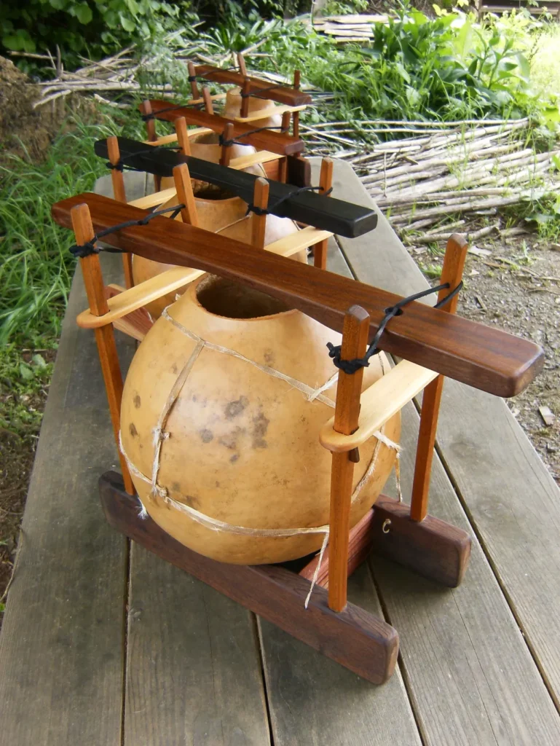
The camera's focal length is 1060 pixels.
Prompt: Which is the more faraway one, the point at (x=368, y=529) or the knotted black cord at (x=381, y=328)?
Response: The point at (x=368, y=529), I'd say.

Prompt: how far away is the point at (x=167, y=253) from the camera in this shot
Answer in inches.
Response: Maybe 38.4 in.

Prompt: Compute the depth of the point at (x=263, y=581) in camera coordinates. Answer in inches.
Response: Estimated at 40.8 in.

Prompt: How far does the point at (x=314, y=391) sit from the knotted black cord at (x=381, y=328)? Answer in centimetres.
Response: ~11.0 cm

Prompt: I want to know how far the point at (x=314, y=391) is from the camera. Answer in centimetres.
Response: The point at (x=314, y=391) sits about 92.9 cm away.

